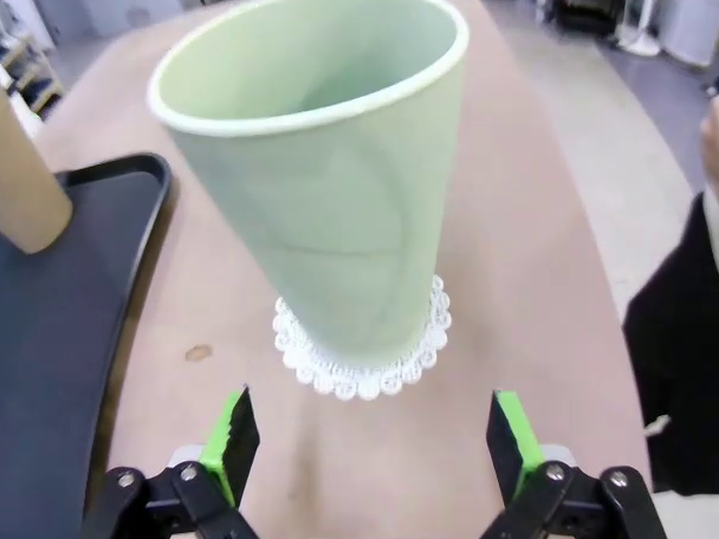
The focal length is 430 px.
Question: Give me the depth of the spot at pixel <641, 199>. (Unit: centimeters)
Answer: It's roughly 132.2 centimeters from the lens.

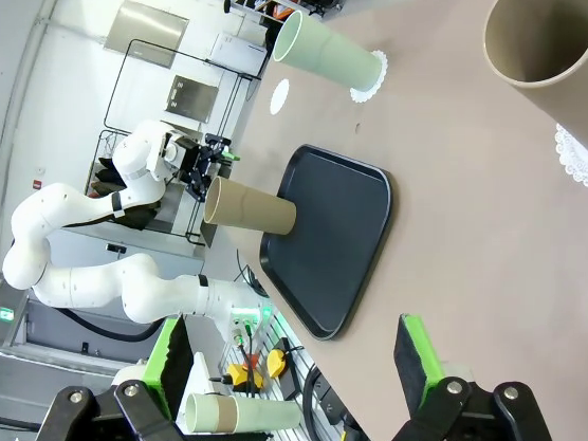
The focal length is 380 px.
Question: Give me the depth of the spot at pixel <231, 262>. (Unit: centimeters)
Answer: It's roughly 362.4 centimeters from the lens.

